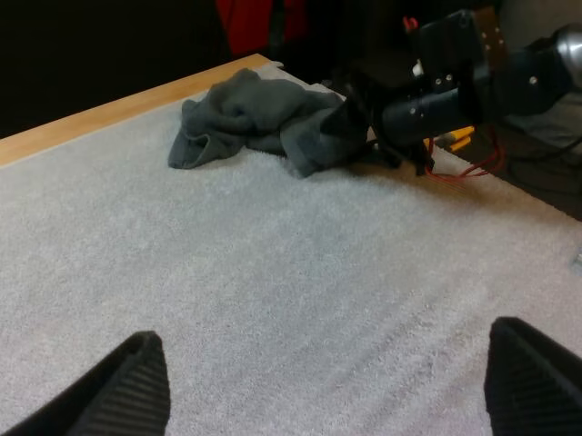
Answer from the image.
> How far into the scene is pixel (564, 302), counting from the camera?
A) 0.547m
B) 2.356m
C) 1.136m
A) 0.547m
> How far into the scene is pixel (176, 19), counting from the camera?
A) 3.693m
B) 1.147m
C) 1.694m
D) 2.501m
B) 1.147m
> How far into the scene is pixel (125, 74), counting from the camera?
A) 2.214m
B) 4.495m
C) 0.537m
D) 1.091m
D) 1.091m
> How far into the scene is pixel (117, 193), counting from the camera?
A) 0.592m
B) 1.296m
A) 0.592m
